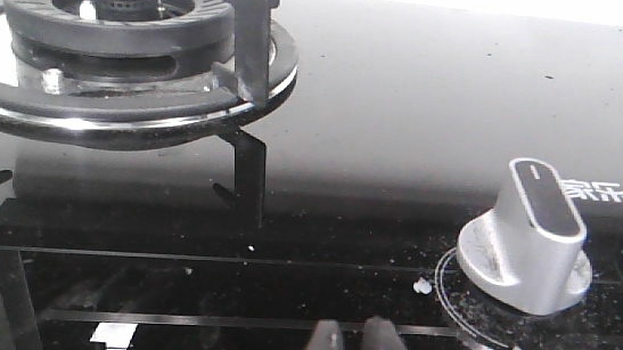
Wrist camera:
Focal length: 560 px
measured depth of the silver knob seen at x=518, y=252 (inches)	6.6
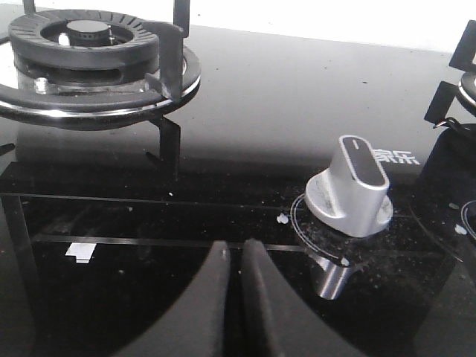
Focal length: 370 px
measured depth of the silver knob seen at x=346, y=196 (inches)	6.6
